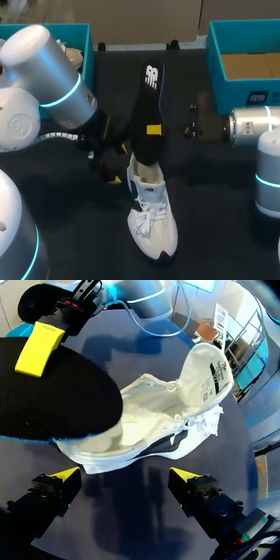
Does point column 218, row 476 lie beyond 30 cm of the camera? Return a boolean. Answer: False
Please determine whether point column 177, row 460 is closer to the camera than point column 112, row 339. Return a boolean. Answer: True
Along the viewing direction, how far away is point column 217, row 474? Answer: 20.9 cm.
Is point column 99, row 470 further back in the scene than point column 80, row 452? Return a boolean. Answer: True
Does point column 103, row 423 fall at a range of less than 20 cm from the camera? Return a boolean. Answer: True
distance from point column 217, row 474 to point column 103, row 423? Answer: 25.7 cm.
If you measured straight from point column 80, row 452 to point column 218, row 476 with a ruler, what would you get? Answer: 26.7 cm.
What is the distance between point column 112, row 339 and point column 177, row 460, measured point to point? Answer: 42.9 cm.
